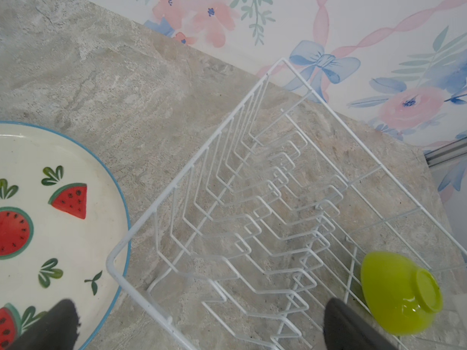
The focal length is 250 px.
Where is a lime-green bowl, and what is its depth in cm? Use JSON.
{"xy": [402, 294], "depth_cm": 34.5}
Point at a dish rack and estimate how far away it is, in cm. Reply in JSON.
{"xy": [266, 222], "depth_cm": 38.0}
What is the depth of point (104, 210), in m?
0.251
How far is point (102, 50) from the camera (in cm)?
36.9
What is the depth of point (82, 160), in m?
0.256
